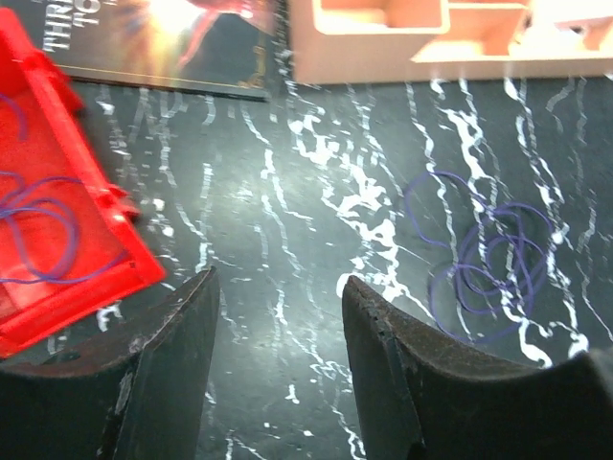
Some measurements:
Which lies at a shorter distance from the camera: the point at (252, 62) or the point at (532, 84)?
The point at (252, 62)
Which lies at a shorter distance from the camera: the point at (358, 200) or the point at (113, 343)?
The point at (113, 343)
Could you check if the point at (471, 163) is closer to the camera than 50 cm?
Yes
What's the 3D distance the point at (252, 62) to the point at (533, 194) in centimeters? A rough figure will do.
27 cm
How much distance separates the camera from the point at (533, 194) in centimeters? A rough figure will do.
37 cm
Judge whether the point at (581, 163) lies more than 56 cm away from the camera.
No
